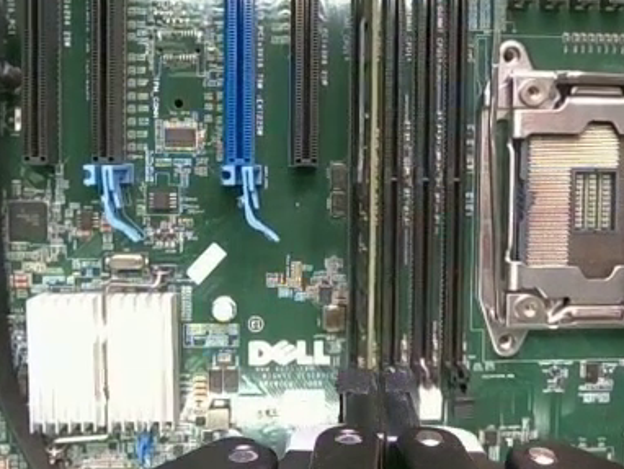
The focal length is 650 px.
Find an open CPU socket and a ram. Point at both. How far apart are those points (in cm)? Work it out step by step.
Open CPU socket: at (595, 195), depth ≈ 21.1 cm
Ram: at (374, 121), depth ≈ 20.4 cm
Offset across the image ≈ 7.7 cm
Depth offset = 21.1 - 20.4 = 0.7 cm
Straight-line distance = √(offset across the image² + depth offset²) = √(7.7² + 0.7²) = 7.7 cm
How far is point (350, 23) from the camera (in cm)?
20.5
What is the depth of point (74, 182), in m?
0.202
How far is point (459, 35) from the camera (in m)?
0.206
